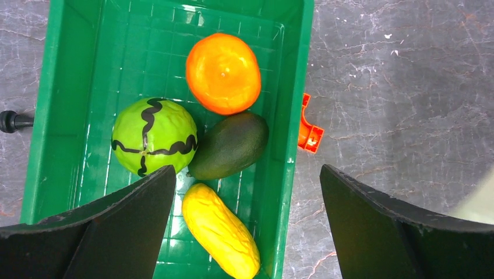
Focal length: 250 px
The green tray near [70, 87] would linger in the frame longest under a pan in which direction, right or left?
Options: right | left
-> left
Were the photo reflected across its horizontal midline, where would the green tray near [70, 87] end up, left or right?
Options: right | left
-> left
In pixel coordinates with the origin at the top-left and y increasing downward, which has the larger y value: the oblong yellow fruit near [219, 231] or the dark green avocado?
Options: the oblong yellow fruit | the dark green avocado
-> the oblong yellow fruit
